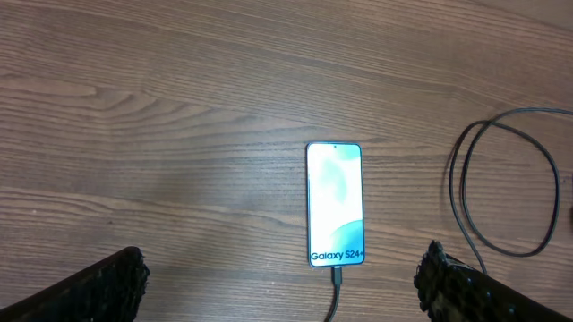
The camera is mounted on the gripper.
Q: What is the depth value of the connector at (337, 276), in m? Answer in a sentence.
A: In this image, the depth of the connector at (337, 276) is roughly 0.366 m.
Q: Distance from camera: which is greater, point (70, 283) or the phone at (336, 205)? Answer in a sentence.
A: Of the two, point (70, 283) and the phone at (336, 205), the farther is the phone at (336, 205).
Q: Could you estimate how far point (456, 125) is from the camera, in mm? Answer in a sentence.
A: In this image, the depth of point (456, 125) is roughly 440 mm.
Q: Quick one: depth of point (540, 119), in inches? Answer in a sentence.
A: The camera sees point (540, 119) at a depth of 18.9 in.
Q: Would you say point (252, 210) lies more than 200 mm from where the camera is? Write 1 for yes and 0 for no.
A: 1
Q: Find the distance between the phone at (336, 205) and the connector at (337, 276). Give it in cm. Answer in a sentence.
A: The estimated distance from the connector at (337, 276) to the phone at (336, 205) is 9.0 cm.
